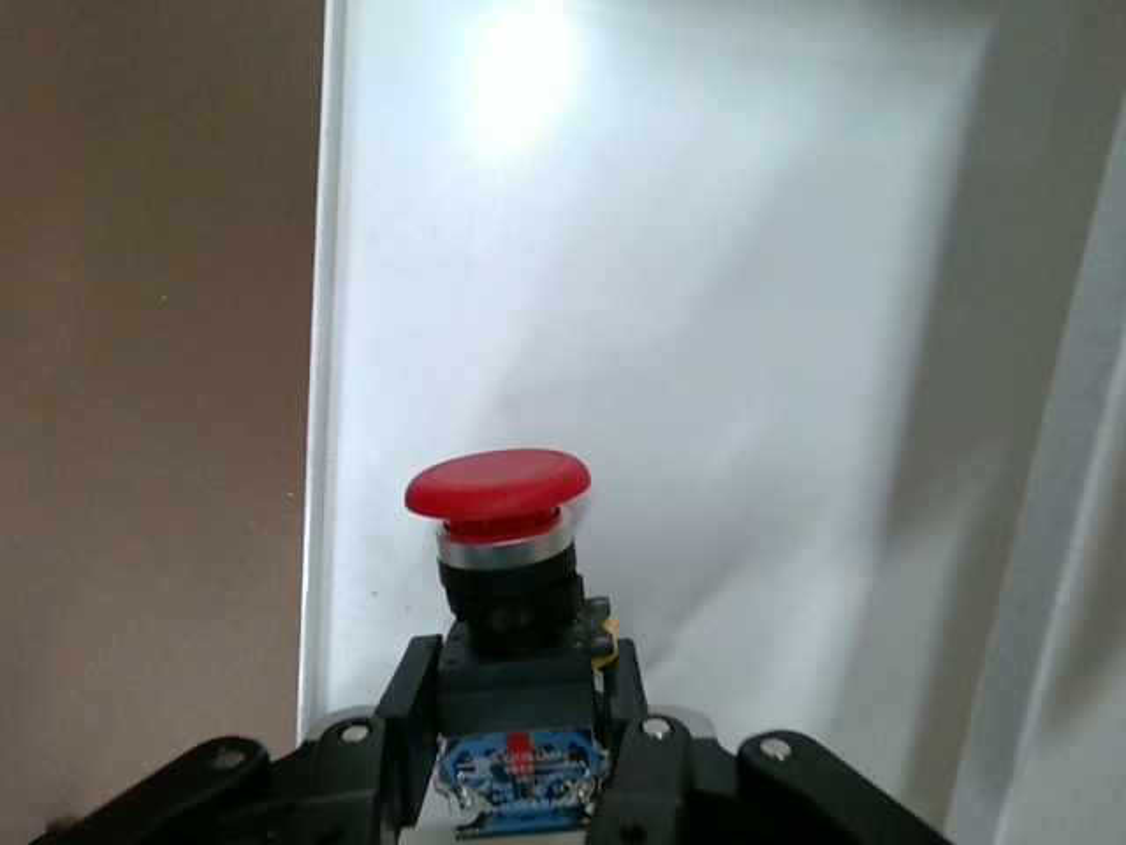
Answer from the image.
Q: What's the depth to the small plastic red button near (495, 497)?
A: About 13.7 cm
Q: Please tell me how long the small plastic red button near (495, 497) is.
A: About 3.8 cm
